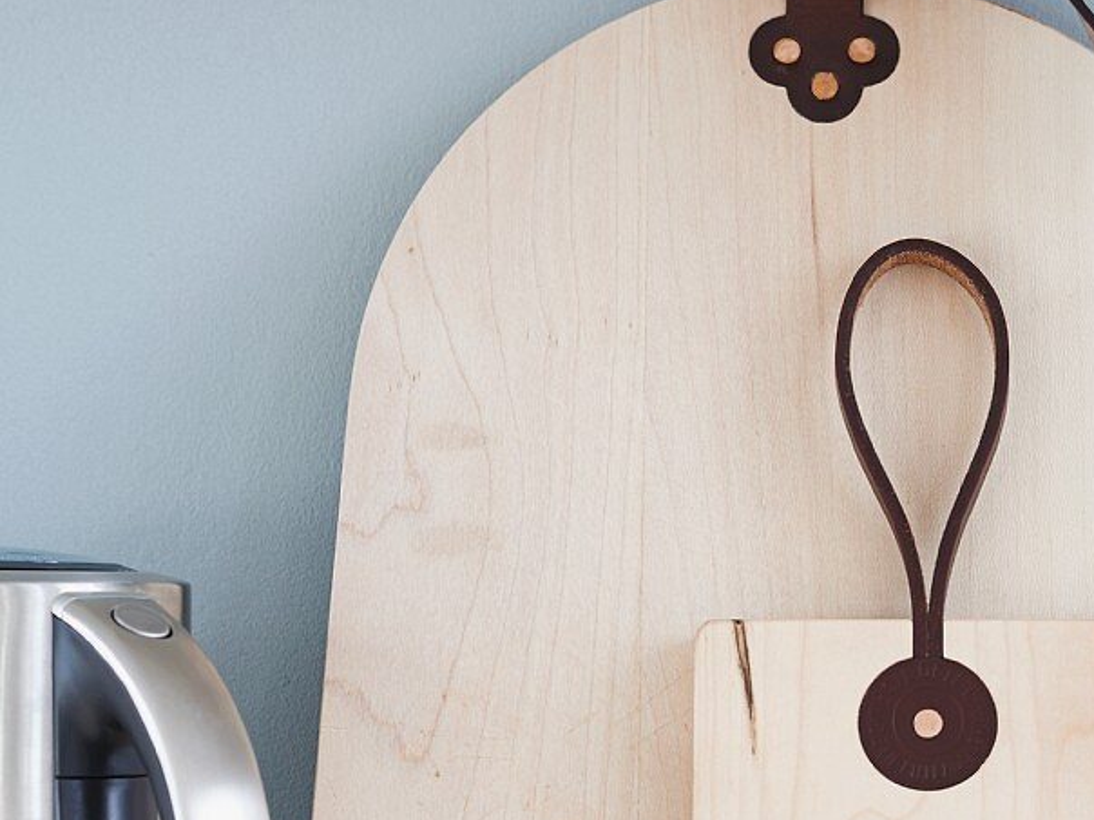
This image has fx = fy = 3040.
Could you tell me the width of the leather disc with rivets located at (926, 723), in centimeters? 4.9 cm.
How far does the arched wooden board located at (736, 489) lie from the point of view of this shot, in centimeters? 112.3 cm.
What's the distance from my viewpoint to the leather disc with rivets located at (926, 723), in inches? 42.3 in.
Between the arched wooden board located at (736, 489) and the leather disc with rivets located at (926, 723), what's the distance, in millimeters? 122 mm.
